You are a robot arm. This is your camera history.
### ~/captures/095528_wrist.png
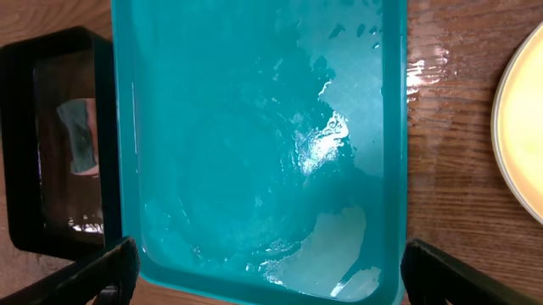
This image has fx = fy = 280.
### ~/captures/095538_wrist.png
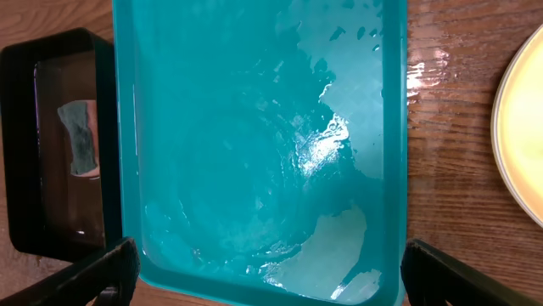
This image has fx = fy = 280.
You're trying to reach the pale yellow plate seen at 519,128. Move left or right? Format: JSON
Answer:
{"result": "right"}
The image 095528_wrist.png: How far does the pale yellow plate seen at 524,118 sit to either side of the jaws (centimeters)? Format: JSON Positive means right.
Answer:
{"right_cm": 17.6}
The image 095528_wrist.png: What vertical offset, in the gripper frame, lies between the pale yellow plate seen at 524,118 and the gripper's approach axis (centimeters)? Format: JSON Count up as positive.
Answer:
{"up_cm": 1.3}
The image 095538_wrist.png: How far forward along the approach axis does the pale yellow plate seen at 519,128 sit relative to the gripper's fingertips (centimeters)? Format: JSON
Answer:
{"result_cm": 10.9}
